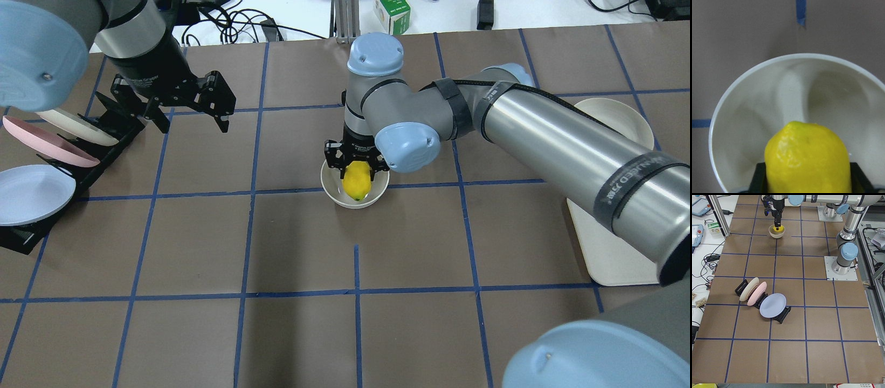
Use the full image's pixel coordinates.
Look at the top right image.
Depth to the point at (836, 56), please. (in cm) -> approximately 20.4 centimeters
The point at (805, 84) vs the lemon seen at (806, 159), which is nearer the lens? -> the lemon seen at (806, 159)
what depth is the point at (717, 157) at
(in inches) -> approximately 6.6 inches
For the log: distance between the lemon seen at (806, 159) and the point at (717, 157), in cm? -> approximately 8.1 centimeters
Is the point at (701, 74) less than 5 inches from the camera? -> nope
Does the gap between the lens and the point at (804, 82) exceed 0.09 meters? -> yep
